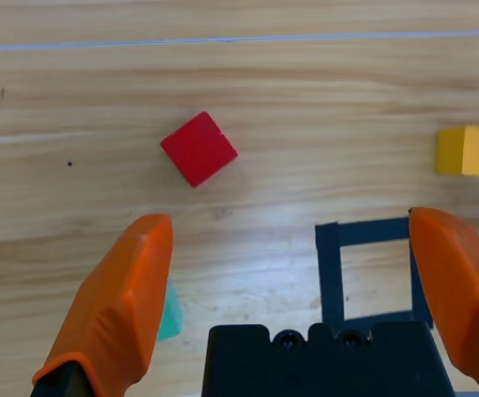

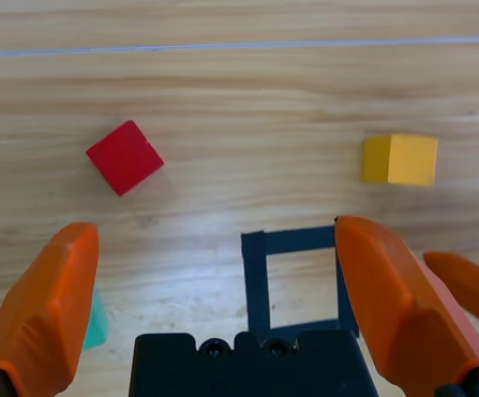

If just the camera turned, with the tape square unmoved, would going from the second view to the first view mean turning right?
no

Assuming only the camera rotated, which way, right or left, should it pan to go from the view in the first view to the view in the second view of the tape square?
right

